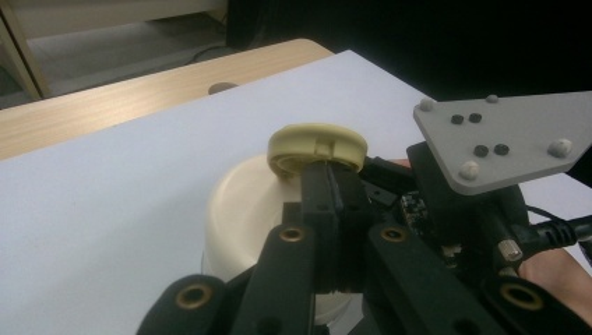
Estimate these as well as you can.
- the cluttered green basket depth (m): Can't see any cluttered green basket
- spatial distance the surface at <219, 243> to the container seen at <245, 203> (m): 0.020
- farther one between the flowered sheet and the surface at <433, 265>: Not found
